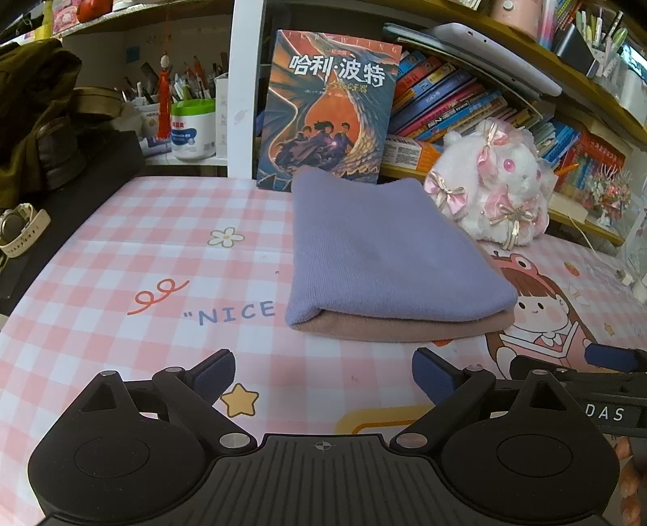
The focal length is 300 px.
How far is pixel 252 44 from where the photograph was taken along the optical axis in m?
0.291

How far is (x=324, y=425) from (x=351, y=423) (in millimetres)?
17

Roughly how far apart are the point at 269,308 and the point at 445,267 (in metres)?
0.152

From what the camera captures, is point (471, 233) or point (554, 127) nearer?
point (471, 233)

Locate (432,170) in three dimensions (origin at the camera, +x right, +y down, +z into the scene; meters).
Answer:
(0.142, -0.145, 0.364)

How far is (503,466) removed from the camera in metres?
0.045

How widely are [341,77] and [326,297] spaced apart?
0.954ft

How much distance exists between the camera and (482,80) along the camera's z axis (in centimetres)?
37.6

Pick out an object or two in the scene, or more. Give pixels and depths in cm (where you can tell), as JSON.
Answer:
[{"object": "folded dusty-pink cloth", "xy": [404, 328], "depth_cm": 22.2}, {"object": "book", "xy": [328, 109], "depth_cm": 33.9}, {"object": "pink checked mat", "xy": [134, 251], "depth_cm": 27.3}, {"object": "watch", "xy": [20, 231]}, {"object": "folded purple cloth", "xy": [388, 251], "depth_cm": 25.0}]

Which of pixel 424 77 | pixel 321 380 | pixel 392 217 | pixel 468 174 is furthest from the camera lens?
pixel 424 77

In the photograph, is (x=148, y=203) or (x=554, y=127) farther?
(x=554, y=127)

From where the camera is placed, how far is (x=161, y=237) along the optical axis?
0.971 feet

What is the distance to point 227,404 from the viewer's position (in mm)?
179

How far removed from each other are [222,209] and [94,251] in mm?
165

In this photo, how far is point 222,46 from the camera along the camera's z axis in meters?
0.470

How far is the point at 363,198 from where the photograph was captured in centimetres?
31.8

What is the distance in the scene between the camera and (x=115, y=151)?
351 millimetres

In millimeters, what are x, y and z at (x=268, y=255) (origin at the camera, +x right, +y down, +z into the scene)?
(-56, -24, 298)
